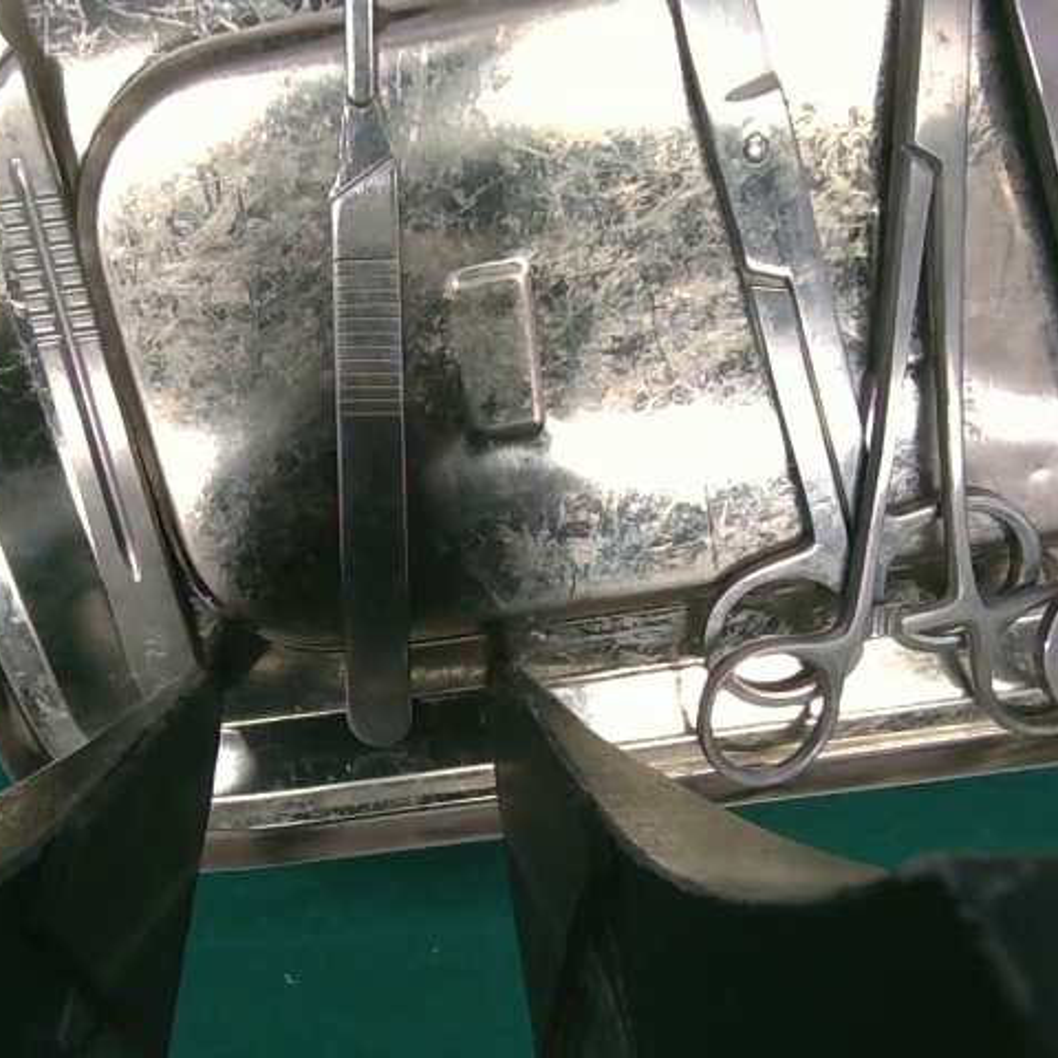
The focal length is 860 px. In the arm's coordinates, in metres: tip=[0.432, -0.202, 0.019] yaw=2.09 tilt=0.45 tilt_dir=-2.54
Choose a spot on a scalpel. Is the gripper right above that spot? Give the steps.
Scalpel: pixel (364, 331)
Going straight down, the gripper lands at: (357, 676)
Error right in the image: about 0.001 m
Error up in the image: about 0.059 m
Image right, in the arm's axes = (cos(yaw), sin(yaw)) = (cos(2.09), sin(2.09)) = (-0.496, 0.868)
Image up, in the arm's axes = (-sin(yaw), cos(yaw)) = (-0.868, -0.496)
Move = error right * image right + error up * image up = 0.001 * (-0.496, 0.868) + 0.059 * (-0.868, -0.496) = (-0.052, -0.028) m
New position = tip + move = (0.432, -0.202) + (-0.052, -0.028) = (0.380, -0.230) m
Distance to move = sqrt((-0.052)^2 + (-0.028)^2) = 0.059 m
Lined up (within 0.02 m)? 0.059 >= 0.02, so no
